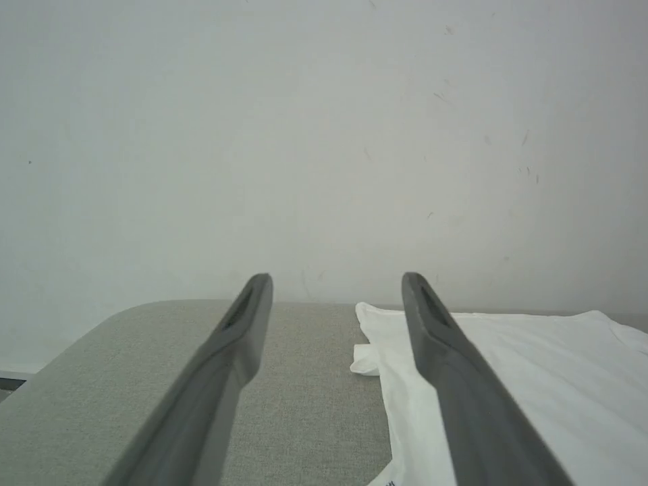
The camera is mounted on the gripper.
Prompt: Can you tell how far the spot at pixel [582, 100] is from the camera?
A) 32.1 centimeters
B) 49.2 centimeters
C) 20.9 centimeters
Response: B

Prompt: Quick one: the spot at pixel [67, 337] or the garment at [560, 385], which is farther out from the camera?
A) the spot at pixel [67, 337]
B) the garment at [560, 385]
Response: A

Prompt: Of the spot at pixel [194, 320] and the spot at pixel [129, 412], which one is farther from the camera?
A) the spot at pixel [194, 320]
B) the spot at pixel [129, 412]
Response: A

